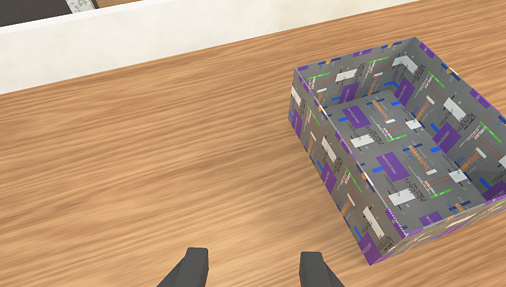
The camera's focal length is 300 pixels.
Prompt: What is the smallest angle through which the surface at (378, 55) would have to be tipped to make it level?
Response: 90°.

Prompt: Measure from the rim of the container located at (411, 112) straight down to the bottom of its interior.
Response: 4.0in.

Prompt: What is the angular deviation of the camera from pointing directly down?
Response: 35°.

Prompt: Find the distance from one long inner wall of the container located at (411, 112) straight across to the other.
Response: 7.3in.

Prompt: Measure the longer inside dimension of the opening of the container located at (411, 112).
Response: 9.2in.

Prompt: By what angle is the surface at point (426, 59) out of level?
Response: 90°.

